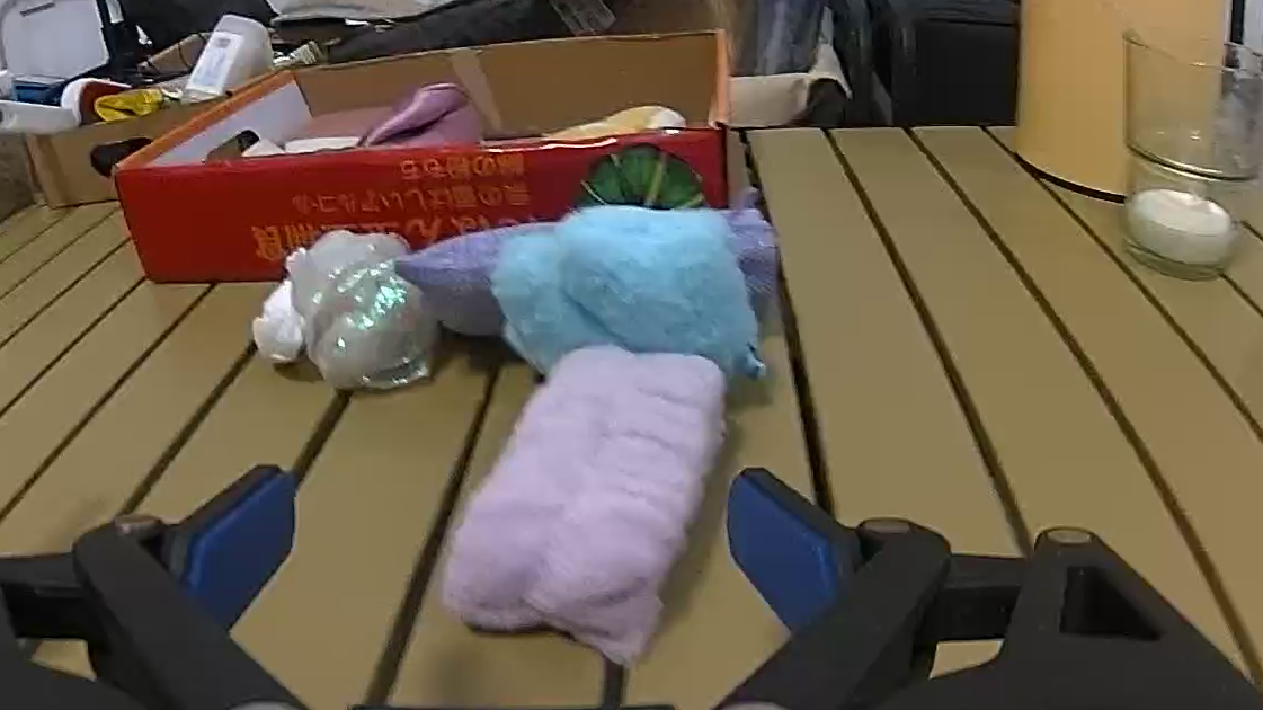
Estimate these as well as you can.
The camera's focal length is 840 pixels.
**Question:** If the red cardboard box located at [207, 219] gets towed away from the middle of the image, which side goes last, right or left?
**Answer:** right

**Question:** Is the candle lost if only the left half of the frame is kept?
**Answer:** yes

